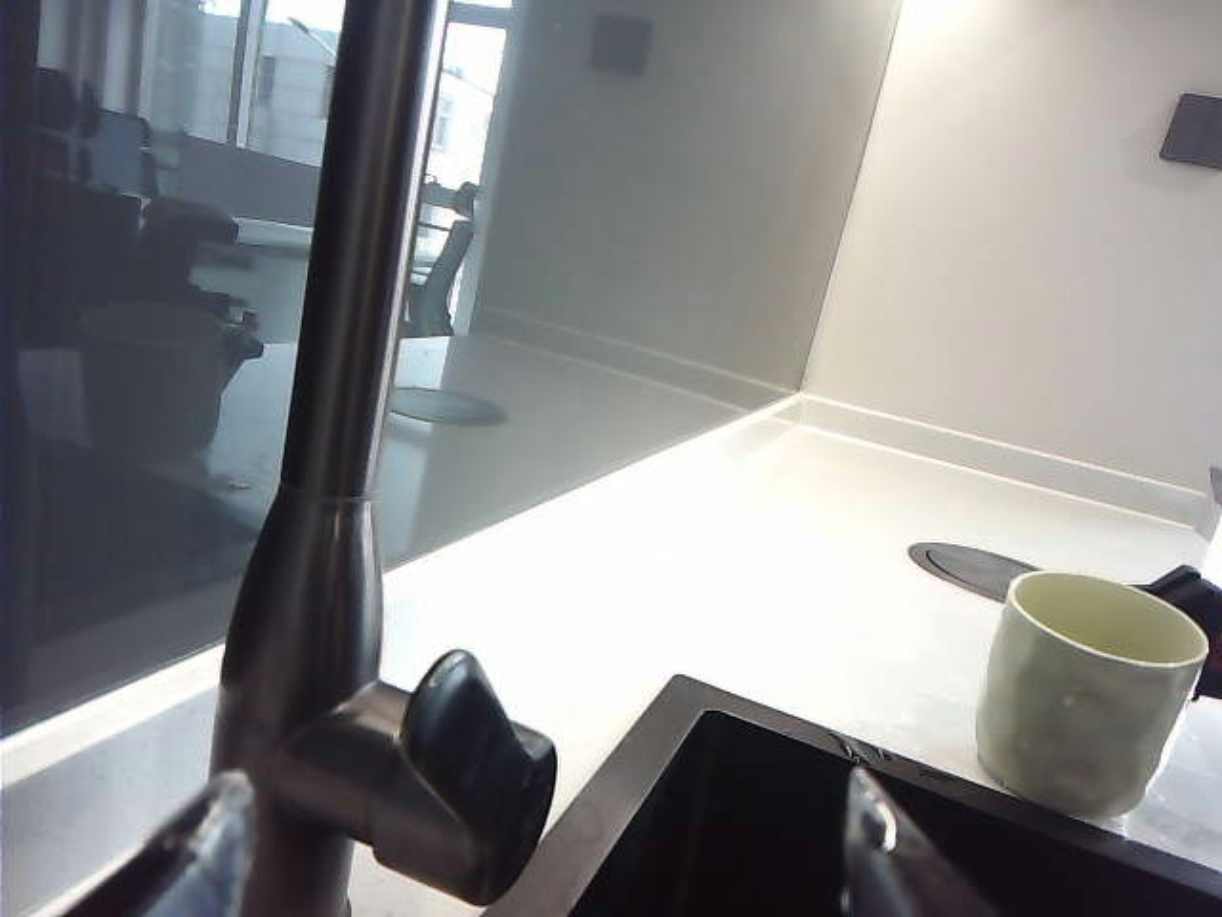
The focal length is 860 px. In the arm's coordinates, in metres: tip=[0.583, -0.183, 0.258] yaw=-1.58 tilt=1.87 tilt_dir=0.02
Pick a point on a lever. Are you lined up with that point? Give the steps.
Lever: at (461, 774)
Where the gripper would land if lowered straight down: below the image
Error right in the image ≈ -0.020 m
Error up in the image ≈ 0.072 m
Image right, in the arm's axes = (cos(yaw), sin(yaw)) = (cos(-1.58), sin(-1.58)) = (-0.009, -1.000)
Image up, in the arm's axes = (-sin(yaw), cos(yaw)) = (1.000, -0.009)
Move = error right · image right + error up · image up = -0.020 · (-0.009, -1.000) + 0.072 · (1.000, -0.009) = (0.072, 0.019) m
Target = tip + move = (0.583, -0.183) + (0.072, 0.019) = (0.655, -0.164) m
Length of the move = √(0.072² + 0.019²) = 0.074 m
Lined up (within 0.02 m)? 0.074 ≥ 0.02, so no
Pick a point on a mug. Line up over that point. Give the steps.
Mug: at (1087, 694)
Where the gripper would land if lowered straight down: below the image
Error right in the image ≈ 0.240 m
Error up in the image ≈ 0.296 m
Image right, in the arm's axes = (cos(yaw), sin(yaw)) = (cos(-1.58), sin(-1.58)) = (-0.009, -1.000)
Image up, in the arm's axes = (-sin(yaw), cos(yaw)) = (1.000, -0.009)
Move = error right · image right + error up · image up = 0.240 · (-0.009, -1.000) + 0.296 · (1.000, -0.009) = (0.294, -0.243) m
Target = tip + move = (0.583, -0.183) + (0.294, -0.243) = (0.877, -0.426) m
Length of the move = √(0.294² + (-0.243)²) = 0.381 m
Lined up before the move (within 0.02 m)? 0.381 ≥ 0.02, so no
